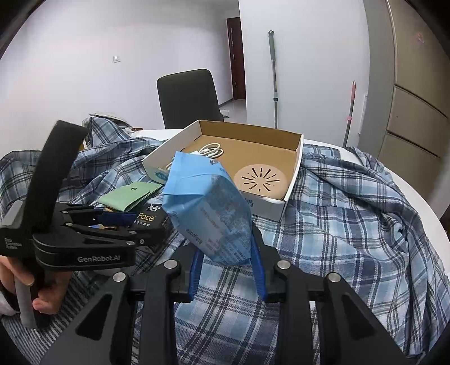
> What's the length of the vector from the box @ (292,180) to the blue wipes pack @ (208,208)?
About 15.8 centimetres, straight-line.
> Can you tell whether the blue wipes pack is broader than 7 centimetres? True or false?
false
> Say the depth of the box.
Around 20.5 centimetres.
